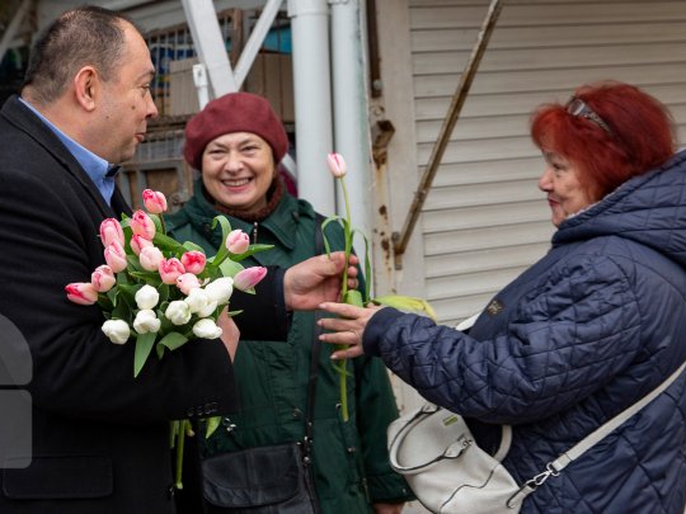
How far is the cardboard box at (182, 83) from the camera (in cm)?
412.1
